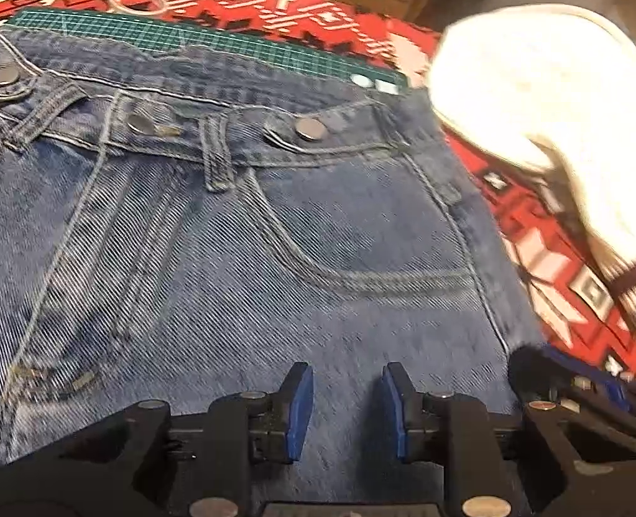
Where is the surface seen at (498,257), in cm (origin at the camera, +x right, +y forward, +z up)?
(9.4, 22.9, 0.1)

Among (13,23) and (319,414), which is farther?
(13,23)

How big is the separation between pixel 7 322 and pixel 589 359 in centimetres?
28.5

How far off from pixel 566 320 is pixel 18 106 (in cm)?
32.6

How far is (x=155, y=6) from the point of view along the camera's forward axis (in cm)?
29.7

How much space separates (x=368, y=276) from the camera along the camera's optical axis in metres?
0.20

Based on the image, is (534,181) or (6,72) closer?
(6,72)

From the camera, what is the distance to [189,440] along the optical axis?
90 millimetres

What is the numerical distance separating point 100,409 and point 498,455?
128 mm

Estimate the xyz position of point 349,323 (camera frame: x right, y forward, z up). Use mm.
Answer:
(13, 188, -26)

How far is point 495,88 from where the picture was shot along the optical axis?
30.3 centimetres

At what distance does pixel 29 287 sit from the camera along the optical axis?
15.4cm

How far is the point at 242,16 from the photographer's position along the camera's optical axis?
31.6cm

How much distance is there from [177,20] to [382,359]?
0.885 ft

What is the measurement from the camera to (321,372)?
0.17m

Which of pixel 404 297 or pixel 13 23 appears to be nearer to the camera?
pixel 404 297

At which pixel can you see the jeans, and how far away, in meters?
[178, 231], 0.183 meters

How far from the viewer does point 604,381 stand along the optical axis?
15.1 cm
